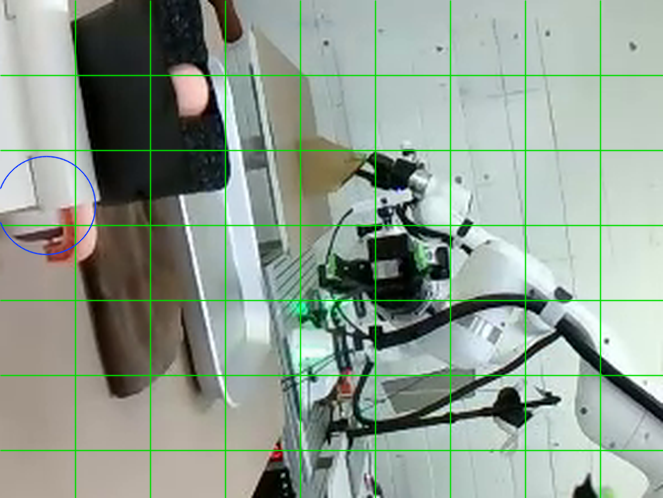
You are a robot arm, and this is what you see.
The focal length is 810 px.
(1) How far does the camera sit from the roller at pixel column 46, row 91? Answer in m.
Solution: It's 0.32 m away.
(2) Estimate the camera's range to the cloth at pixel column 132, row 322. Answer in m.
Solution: I'd say 0.58 m.
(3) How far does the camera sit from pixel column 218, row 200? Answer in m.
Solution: The camera is 0.96 m from pixel column 218, row 200.
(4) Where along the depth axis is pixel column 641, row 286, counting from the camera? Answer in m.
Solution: Close to 4.02 m.
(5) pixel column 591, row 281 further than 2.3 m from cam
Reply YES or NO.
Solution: YES
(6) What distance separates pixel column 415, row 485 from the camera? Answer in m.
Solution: Its depth is about 4.07 m.
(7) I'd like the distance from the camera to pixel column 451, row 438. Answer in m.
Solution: 4.01 m, roughly.
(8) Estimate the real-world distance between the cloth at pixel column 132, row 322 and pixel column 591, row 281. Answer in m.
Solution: My estimate is 3.80 m.
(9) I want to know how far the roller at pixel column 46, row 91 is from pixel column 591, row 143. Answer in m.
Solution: It's about 3.98 m.
